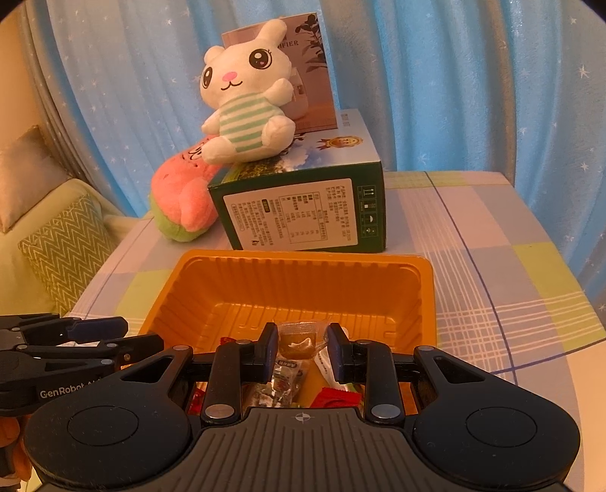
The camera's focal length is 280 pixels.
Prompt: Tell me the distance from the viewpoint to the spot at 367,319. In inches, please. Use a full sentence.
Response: The camera is separated from the spot at 367,319 by 11 inches.

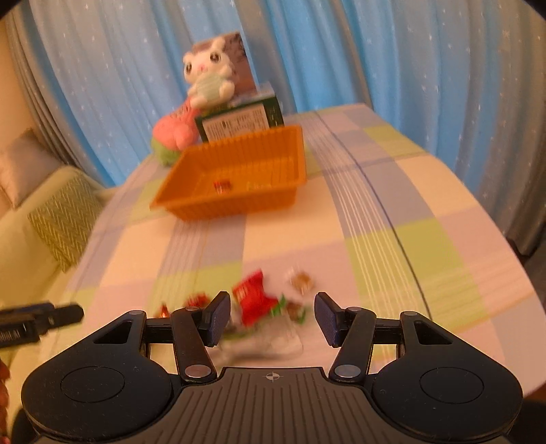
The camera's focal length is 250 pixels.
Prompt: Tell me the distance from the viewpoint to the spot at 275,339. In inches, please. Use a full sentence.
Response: The camera is separated from the spot at 275,339 by 10 inches.

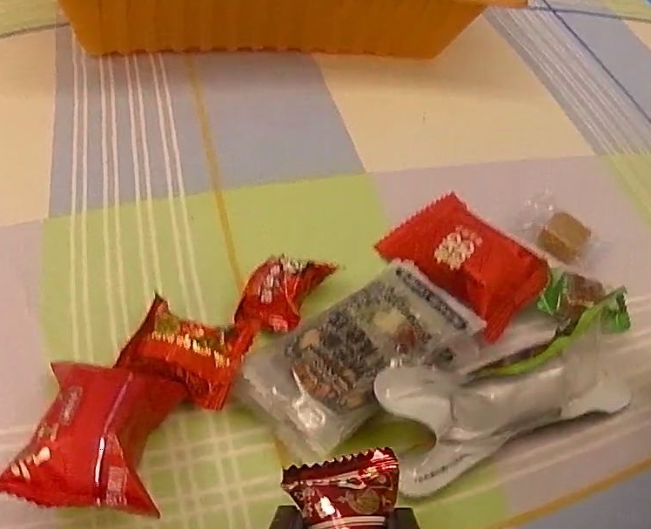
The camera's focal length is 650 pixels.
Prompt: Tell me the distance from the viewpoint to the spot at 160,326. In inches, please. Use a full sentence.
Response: The camera is separated from the spot at 160,326 by 8 inches.

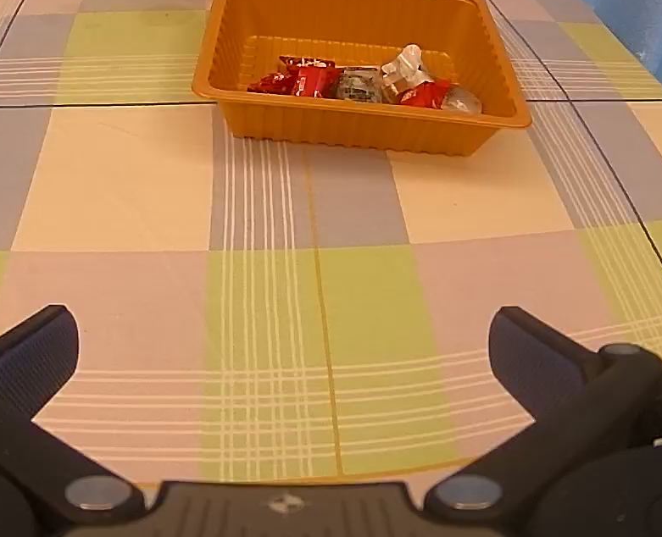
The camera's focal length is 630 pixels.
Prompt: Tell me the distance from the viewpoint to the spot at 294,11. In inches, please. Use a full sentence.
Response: The camera is separated from the spot at 294,11 by 24 inches.

